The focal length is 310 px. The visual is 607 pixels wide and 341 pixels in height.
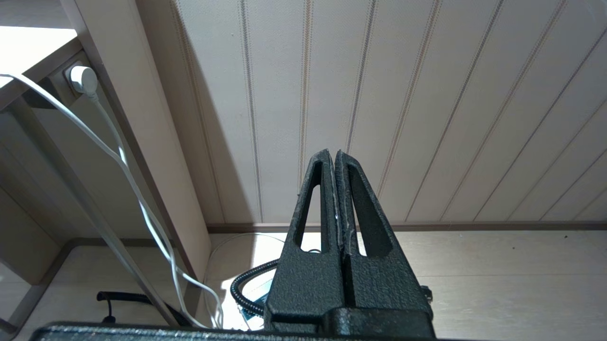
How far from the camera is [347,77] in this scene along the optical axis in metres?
0.63

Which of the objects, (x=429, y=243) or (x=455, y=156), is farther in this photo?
(x=429, y=243)

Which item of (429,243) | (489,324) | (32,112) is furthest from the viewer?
(429,243)

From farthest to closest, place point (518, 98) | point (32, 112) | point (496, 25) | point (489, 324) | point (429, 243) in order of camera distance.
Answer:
point (429, 243) → point (489, 324) → point (518, 98) → point (496, 25) → point (32, 112)

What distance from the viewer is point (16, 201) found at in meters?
0.83

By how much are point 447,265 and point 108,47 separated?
1.03 metres

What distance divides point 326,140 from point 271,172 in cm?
17.2

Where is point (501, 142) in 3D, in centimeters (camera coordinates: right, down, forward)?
(50.6, -7.8, 78.2)

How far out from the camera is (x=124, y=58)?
0.47 metres

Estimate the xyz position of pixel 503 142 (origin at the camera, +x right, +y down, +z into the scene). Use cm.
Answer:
(51.4, -7.8, 78.3)

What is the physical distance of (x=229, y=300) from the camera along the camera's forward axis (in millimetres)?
887

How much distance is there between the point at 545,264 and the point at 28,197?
157.4cm

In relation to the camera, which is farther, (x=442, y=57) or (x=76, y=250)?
(x=76, y=250)

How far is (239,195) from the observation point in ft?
2.87

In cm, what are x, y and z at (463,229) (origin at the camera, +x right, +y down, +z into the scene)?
(55.0, 19.8, 105.5)

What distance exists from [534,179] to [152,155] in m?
1.01

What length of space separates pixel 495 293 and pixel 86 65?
113.4 centimetres

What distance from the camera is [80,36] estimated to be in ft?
1.29

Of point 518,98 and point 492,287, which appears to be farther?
point 492,287

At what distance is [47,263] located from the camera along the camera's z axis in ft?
3.07

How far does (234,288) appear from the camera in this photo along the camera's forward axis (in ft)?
2.94

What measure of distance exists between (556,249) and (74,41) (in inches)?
54.23

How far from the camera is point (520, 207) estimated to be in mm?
981
